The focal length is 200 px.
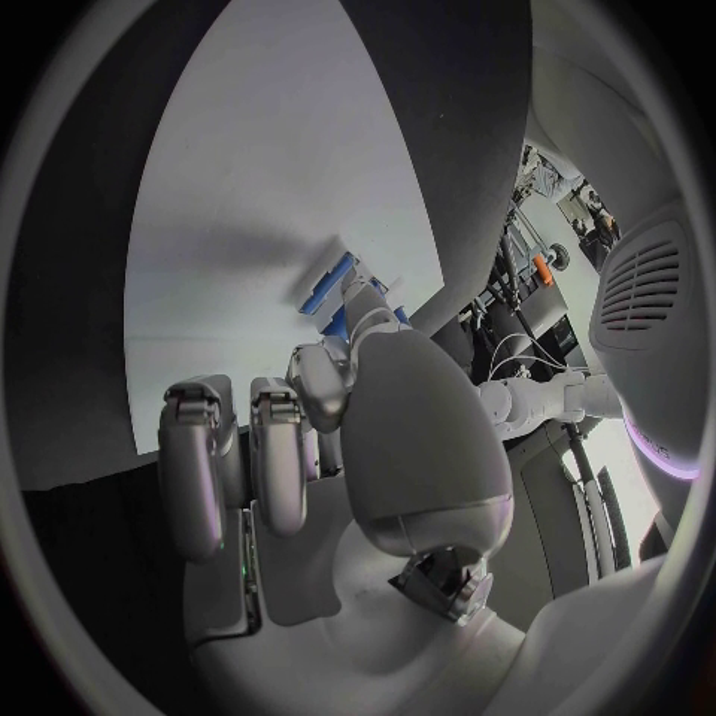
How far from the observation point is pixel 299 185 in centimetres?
8.7

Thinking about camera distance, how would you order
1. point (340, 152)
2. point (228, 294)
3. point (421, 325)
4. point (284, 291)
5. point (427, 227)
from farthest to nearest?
point (421, 325) > point (427, 227) > point (284, 291) > point (228, 294) > point (340, 152)

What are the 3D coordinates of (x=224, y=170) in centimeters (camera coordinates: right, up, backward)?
(-5.5, 6.4, -6.0)

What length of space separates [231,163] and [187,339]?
0.10 m

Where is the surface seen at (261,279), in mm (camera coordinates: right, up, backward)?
(-61, 41, -121)

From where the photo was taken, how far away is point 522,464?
6.063 ft

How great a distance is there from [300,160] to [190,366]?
0.465 feet

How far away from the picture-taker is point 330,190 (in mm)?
98

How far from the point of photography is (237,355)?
16.4cm

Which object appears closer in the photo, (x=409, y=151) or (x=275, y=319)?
(x=409, y=151)

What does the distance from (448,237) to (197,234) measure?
256 millimetres

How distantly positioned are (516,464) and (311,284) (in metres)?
3.00

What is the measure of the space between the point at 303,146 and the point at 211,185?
44 millimetres

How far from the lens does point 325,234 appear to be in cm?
12.3

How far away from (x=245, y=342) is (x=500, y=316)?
64.54 inches

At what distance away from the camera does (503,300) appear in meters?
0.71

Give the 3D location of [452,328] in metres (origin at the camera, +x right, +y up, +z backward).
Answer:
(0.639, 0.146, -1.188)

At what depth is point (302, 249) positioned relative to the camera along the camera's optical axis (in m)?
0.12

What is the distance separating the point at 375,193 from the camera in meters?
0.12

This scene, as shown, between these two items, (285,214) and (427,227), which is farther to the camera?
(427,227)

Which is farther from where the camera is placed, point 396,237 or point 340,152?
point 396,237

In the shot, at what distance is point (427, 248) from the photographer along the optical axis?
0.20m

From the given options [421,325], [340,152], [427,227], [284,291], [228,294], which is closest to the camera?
[340,152]
